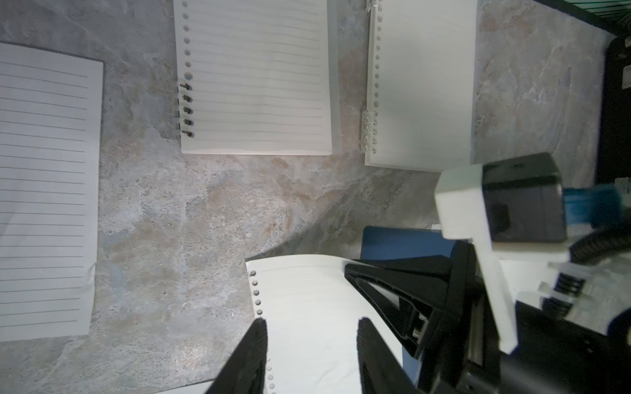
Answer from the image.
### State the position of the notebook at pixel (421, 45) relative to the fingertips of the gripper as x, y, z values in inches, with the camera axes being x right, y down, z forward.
[5.1, -8.7, 6.5]

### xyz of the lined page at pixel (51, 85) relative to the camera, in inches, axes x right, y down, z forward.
[-8.3, -3.4, 7.0]

